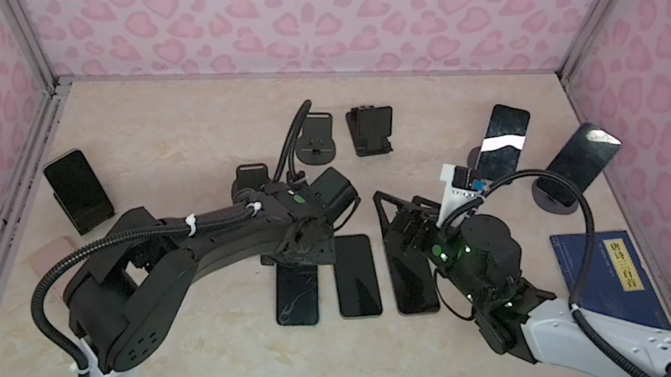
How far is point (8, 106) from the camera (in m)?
1.112
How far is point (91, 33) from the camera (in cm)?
116.7
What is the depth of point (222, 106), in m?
1.177
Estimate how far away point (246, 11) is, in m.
1.133
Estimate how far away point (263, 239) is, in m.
0.622
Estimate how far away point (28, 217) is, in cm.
101.2
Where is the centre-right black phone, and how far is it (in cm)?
(356, 272), 92.9 cm
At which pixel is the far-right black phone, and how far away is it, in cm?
(583, 157), 94.2 cm
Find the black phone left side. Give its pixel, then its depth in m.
(77, 192), 0.923 m
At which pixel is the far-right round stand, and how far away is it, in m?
(547, 202), 1.026 m
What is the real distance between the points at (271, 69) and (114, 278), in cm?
78.6
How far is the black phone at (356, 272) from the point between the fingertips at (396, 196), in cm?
16.6
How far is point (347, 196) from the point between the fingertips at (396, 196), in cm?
13.1
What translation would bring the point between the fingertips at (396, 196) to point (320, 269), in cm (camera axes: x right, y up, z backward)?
-11.4, -13.3, -6.3
